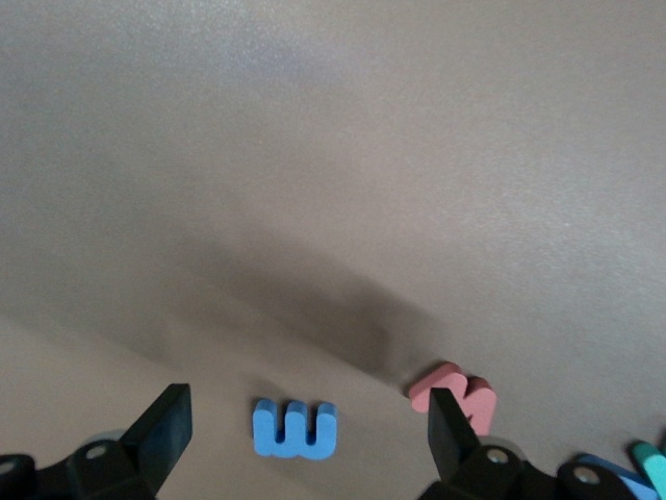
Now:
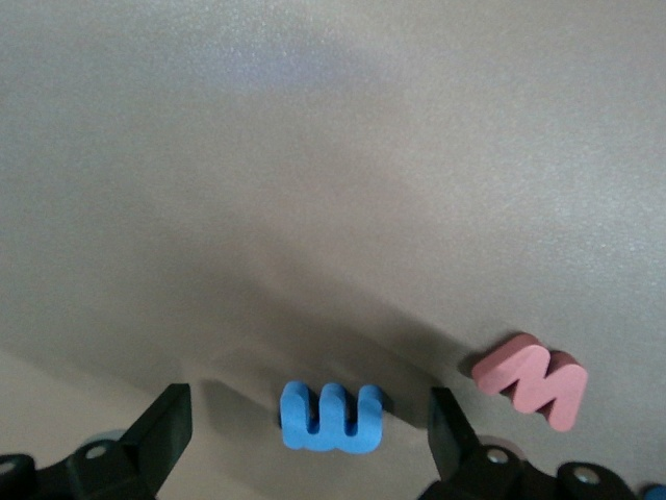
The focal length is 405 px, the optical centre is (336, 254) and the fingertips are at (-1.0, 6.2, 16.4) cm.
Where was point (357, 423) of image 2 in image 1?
[316, 434]
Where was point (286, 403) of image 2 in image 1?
[258, 417]
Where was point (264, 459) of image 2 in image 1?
[239, 463]
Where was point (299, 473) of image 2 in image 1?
[268, 476]
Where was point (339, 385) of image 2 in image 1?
[302, 402]
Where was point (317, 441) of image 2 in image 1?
[283, 449]
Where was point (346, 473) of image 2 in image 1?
[307, 476]
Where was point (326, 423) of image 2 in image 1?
[290, 434]
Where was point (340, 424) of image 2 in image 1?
[302, 435]
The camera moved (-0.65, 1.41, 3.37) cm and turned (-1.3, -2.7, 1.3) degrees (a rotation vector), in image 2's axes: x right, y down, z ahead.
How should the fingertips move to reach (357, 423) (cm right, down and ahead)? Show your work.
Match in image 1: (316, 434)
Lens distortion: small
With the camera's turn undone = (316, 434) rotated by (1.3, 2.7, -1.3) degrees = (339, 423)
Disparity in x = 339 − 357 = -18 px
Pixels from centre = 339 − 336 = 3 px
Depth = (focal length × move right − pixels from centre × move ahead) / disparity = (405 × (-0.65) − 3 × 3.37) / (-18) = (-263.25 − 10.11) / (-18) = -273.36 / (-18) = 15.2 cm
Right of the camera = (x − centre x) × depth / focal length = (357 − 336) × 15.2 / 405 = 0.8 cm
Down from the camera = (y − centre y) × depth / focal length = (423 − 254) × 15.2 / 405 = 6.3 cm
From the fingertips = (right, down, depth) − fingertips = (0.8, 6.3, 15.2) − (-1.0, 6.2, 16.4) = (1.8, 0.1, -1.2) cm
Would the fingertips close on that exact spot? yes
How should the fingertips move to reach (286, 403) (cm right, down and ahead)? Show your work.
Match in image 1: (258, 417)
Lens distortion: small
With the camera's turn undone = (258, 417) rotated by (1.3, 2.7, -1.3) degrees = (282, 407)
Disparity in x = 282 − 286 = -4 px, too small to triangulate
Estimated depth ≈ 14.5 cm
Right of the camera = (x − centre x) × depth / focal length = (286 − 336) × 14.5 / 405 = -1.8 cm
Down from the camera = (y − centre y) × depth / focal length = (403 − 254) × 14.5 / 405 = 5.3 cm
From the fingertips = (right, down, depth) − fingertips = (-1.8, 5.3, 14.5) − (-1.0, 6.2, 16.4) = (-0.8, -0.9, -1.9) cm
Would the fingertips close on that exact spot? maybe
